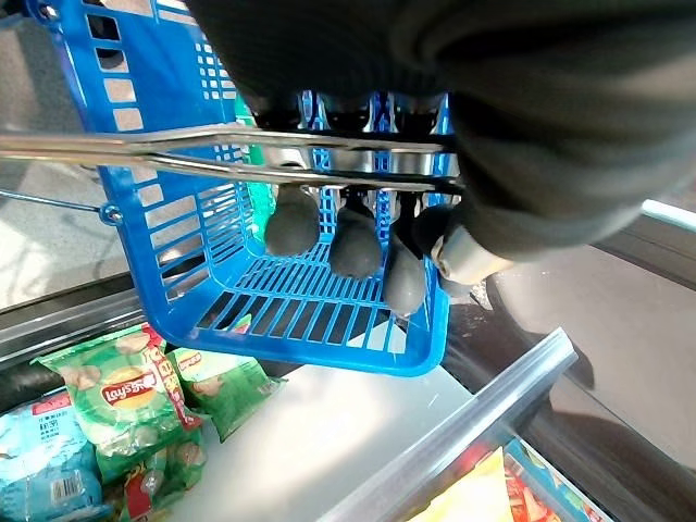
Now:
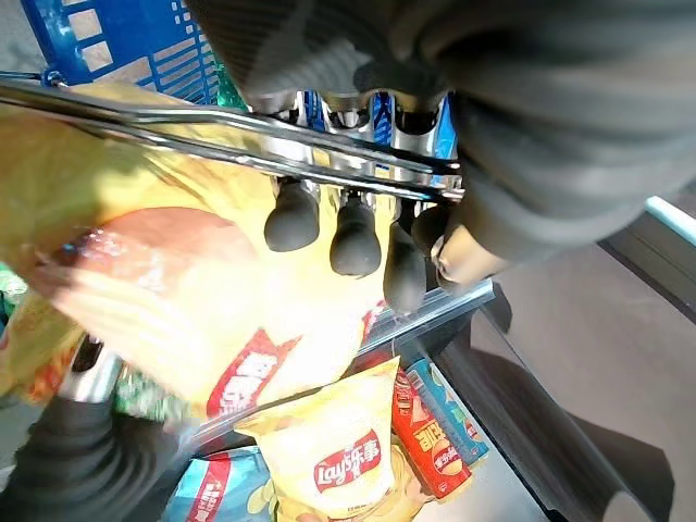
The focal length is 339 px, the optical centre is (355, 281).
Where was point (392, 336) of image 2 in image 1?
[487, 426]
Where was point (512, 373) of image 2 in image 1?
[614, 436]
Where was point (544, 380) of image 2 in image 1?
[654, 437]
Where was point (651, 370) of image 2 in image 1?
out of view
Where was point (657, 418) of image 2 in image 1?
out of view
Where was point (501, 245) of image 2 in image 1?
on the gripper
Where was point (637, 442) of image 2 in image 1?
out of view
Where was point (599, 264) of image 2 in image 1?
[674, 300]
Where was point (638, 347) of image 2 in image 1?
out of view
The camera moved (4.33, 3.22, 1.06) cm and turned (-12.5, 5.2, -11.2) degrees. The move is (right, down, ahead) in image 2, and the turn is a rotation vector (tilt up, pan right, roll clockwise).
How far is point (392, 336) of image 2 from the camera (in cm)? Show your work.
Same point in image 1: (487, 426)
Lens distortion: small
With the camera's turn undone = (487, 426) rotated by (12.5, -5.2, 11.2) degrees = (424, 360)
Shift in x = 424 - 392 = 32 px
Pixels from centre = 424 - 355 = 69 px
Depth = (focal length * move right - pixels from centre * move ahead) / shift = (339 * 4.33 - 69 * 1.06) / 32 = (1467.87 - 73.14) / 32 = 1394.73 / 32 = 43.6 cm
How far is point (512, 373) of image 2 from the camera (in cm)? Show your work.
Same point in image 1: (614, 436)
Lens distortion: small
With the camera's turn undone = (614, 436) rotated by (12.5, -5.2, 11.2) degrees = (528, 385)
Shift in x = 528 - 512 = 16 px
Pixels from centre = 528 - 355 = 173 px
Depth = (focal length * move right - pixels from centre * move ahead) / shift = (339 * 4.33 - 173 * 1.06) / 16 = (1467.87 - 183.38) / 16 = 1284.49 / 16 = 80.3 cm
